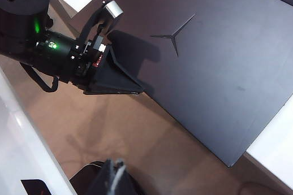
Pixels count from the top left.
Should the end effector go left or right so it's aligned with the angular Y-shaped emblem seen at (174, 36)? Right, judging by the image.
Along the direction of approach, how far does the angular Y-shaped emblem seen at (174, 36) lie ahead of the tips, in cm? Around 30 cm to go.
